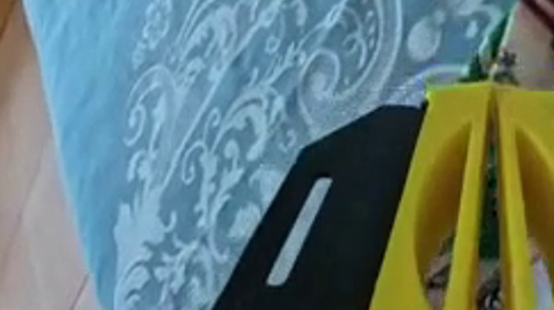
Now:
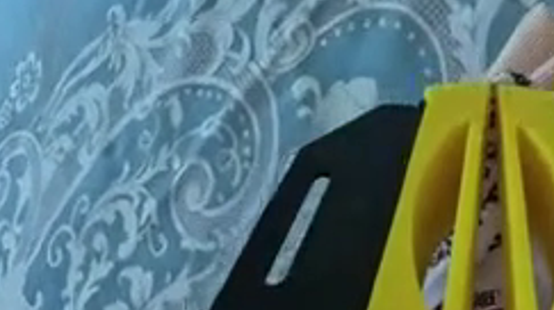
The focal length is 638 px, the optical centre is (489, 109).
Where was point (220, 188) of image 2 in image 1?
[346, 71]
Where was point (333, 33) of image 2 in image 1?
out of view
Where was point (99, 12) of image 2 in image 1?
out of view
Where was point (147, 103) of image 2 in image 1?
[272, 10]
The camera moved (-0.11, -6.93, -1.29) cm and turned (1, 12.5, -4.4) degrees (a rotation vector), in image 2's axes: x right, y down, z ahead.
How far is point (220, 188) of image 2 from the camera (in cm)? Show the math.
Same point in image 1: (346, 71)
Lens distortion: too large to triangulate
Depth ≈ 34.5 cm
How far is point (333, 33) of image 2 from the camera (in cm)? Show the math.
Same point in image 1: out of view, so can't triangulate
Depth ≈ 34.5 cm
